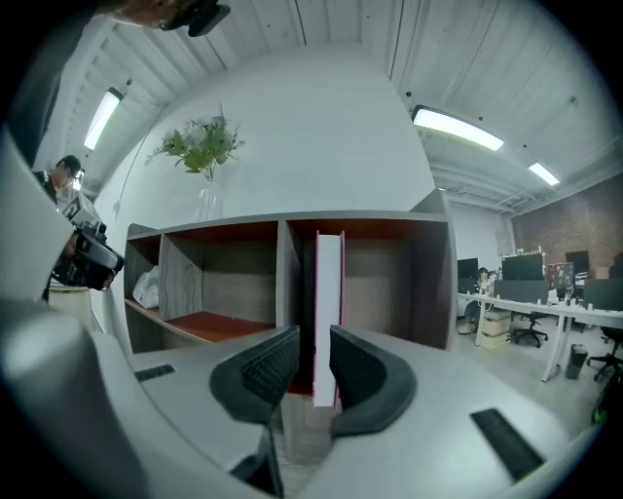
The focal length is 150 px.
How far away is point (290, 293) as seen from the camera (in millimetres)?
226

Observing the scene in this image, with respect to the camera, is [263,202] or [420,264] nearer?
[420,264]

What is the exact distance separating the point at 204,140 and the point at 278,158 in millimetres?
201

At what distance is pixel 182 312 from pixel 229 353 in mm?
386

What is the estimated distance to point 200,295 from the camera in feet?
1.166

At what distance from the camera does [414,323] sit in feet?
0.824

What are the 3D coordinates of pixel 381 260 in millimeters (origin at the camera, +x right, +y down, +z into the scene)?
(147, 21, 299)

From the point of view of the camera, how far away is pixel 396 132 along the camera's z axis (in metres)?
0.334

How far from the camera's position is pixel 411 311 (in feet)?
0.881

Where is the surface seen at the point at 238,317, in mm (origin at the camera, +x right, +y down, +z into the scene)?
(-192, 170, 336)

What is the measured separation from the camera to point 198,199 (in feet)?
1.371

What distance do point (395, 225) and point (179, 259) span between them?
1.554 ft

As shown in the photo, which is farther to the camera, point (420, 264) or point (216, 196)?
point (216, 196)

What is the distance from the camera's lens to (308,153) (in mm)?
362

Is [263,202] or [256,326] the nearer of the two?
[256,326]

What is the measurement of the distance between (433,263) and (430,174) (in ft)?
0.880

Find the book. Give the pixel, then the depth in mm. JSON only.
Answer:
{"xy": [326, 291], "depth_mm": 165}

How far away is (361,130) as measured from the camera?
1.148ft
